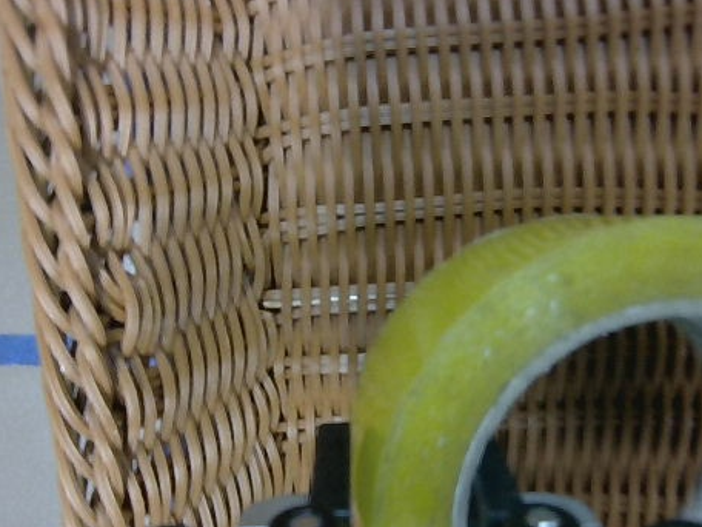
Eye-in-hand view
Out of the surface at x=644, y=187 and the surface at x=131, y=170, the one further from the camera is the surface at x=644, y=187.
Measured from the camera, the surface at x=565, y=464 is 20.8 cm away.
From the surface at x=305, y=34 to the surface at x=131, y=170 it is 6.3 cm.
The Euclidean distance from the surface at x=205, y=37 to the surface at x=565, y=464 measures 15.6 cm.
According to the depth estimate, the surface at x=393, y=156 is 20.0 cm from the camera.
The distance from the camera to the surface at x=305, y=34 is 19.8 cm.
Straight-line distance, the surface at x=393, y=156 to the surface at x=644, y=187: 6.8 cm.
